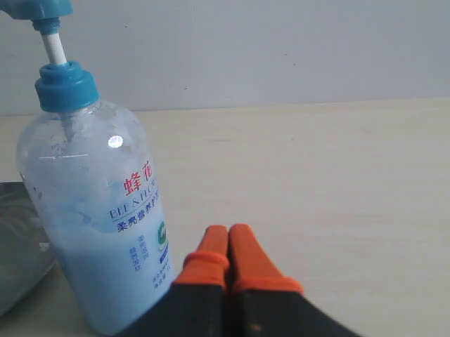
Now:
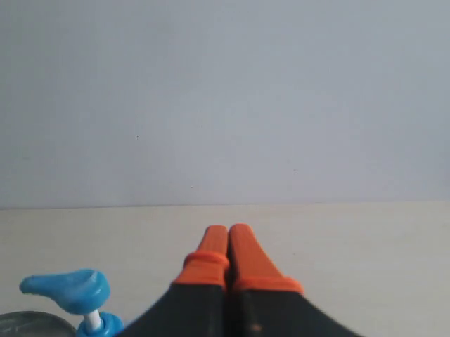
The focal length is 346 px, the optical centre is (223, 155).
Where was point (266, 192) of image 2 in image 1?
[262, 98]
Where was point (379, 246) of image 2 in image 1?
[379, 135]
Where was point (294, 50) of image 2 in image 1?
out of view
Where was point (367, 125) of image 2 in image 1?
[369, 13]
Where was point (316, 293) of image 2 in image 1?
[312, 171]
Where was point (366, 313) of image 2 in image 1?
[364, 184]
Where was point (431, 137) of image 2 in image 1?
[436, 27]
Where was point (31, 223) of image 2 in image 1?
[17, 128]
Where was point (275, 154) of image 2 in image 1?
[271, 51]
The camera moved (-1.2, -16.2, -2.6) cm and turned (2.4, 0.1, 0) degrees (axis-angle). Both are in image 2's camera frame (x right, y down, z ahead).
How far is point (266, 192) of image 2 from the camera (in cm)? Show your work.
In image 1: (262, 98)
Lens distortion: small
With the camera's turn undone = (262, 98) rotated by (-2.4, -0.1, 0) degrees = (261, 113)
Parallax in y = 113 - 192 = -79 px
Pixels from centre = 113 - 155 = -42 px
Depth = (focal length * move down - pixels from centre * move ahead) / parallax = (346 * (-16.2) - (-42) * (-2.6)) / (-79) = (-5605.2 - 109.2) / (-79) = -5714.4 / (-79) = 72.3 cm
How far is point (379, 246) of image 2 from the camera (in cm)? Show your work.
In image 1: (379, 135)
Lens distortion: small
With the camera's turn undone = (379, 135) rotated by (-2.4, -0.1, 0) degrees = (378, 150)
Parallax in y = 150 - 246 = -96 px
Pixels from centre = 150 - 155 = -5 px
Depth = (focal length * move down - pixels from centre * move ahead) / parallax = (346 * (-16.2) - (-5) * (-2.6)) / (-96) = (-5605.2 - 13) / (-96) = -5618.2 / (-96) = 58.5 cm
